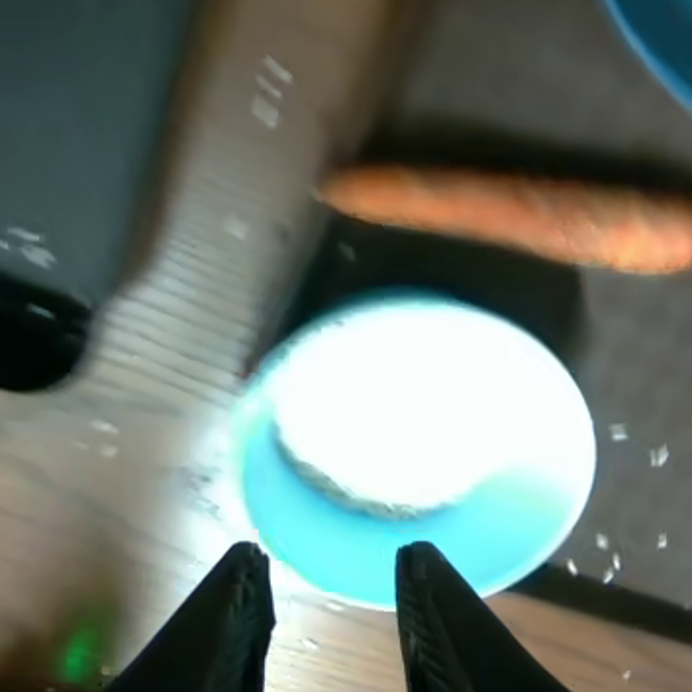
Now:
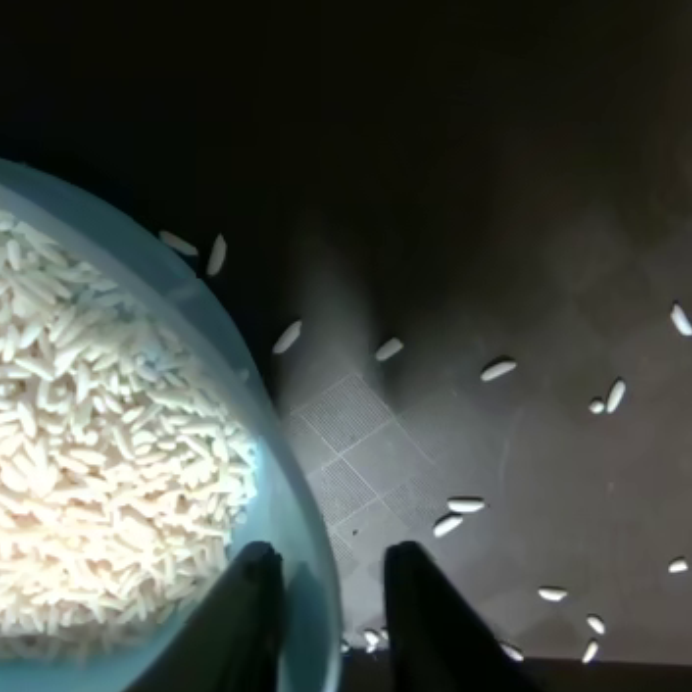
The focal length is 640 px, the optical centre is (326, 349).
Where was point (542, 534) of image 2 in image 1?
[608, 511]
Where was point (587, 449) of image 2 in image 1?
[641, 477]
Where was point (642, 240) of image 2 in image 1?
out of view
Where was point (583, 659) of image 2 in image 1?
[604, 579]
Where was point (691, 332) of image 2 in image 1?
out of view
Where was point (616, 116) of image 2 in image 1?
out of view
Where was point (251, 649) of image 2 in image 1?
on the gripper
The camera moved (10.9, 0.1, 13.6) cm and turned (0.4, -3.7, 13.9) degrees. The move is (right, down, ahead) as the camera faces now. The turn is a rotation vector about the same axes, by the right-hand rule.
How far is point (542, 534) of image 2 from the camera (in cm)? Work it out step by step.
Same point in image 1: (608, 511)
Lens distortion: small
Without the rotation = (608, 511) rotated by (-0.4, 3.7, -13.9) degrees = (692, 441)
Disparity in x = 692 - 542 = 150 px
Pixels from centre = 692 - 326 = 366 px
Depth = (focal length * move right - pixels from centre * move ahead) / disparity = (640 * 10.9 - 366 * 13.6) / 150 = (6976 - 4977.6) / 150 = 1998.4 / 150 = 13.3 cm
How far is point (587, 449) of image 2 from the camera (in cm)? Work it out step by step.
Same point in image 1: (641, 477)
Lens distortion: small
Without the rotation = (641, 477) rotated by (-0.4, 3.7, -13.9) degrees = (717, 399)
Disparity in x = 717 - 587 = 130 px
Pixels from centre = 717 - 326 = 391 px
Depth = (focal length * move right - pixels from centre * move ahead) / disparity = (640 * 10.9 - 391 * 13.6) / 130 = (6976 - 5317.6) / 130 = 1658.4 / 130 = 12.8 cm
